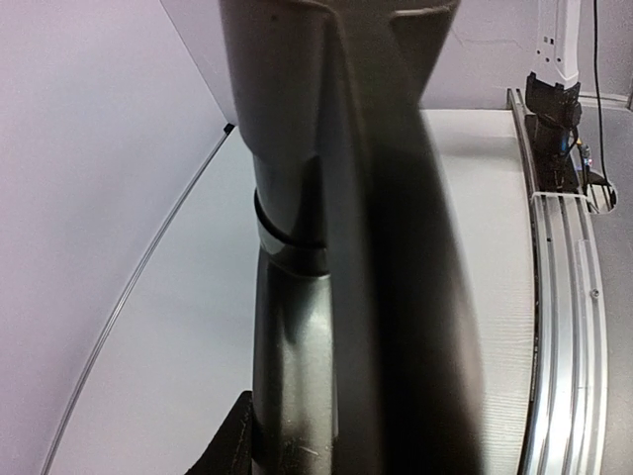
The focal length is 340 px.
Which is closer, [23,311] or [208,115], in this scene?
[23,311]

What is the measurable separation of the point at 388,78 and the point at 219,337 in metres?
0.503

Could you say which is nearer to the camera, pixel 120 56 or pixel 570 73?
pixel 570 73

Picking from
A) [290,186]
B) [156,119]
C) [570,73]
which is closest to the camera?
[290,186]

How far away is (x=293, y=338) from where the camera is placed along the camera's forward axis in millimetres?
78

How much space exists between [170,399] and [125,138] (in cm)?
54.0

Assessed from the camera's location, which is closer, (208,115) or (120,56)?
(120,56)

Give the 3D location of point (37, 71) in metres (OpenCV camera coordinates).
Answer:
(-0.508, -0.299, 0.439)

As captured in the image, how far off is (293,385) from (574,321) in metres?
0.412

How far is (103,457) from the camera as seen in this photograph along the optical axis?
0.401 meters

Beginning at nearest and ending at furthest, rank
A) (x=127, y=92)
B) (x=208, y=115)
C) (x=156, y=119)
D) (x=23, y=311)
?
(x=23, y=311), (x=127, y=92), (x=156, y=119), (x=208, y=115)

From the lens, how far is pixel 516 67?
21.25 inches

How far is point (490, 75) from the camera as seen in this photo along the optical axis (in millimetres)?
579

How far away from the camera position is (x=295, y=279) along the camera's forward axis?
8.3cm

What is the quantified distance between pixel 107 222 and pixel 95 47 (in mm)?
380

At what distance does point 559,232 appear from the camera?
0.389 m

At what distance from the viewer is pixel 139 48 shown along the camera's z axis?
64.4 centimetres

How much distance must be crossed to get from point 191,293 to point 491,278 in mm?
481

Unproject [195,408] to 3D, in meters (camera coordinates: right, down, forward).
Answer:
(-0.163, 0.255, 0.423)

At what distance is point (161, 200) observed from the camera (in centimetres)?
75.3

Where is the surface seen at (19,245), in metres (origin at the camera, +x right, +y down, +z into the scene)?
(-0.517, 0.026, 0.449)

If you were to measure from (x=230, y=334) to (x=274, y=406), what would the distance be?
441 millimetres

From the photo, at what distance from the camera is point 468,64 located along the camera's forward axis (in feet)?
1.910
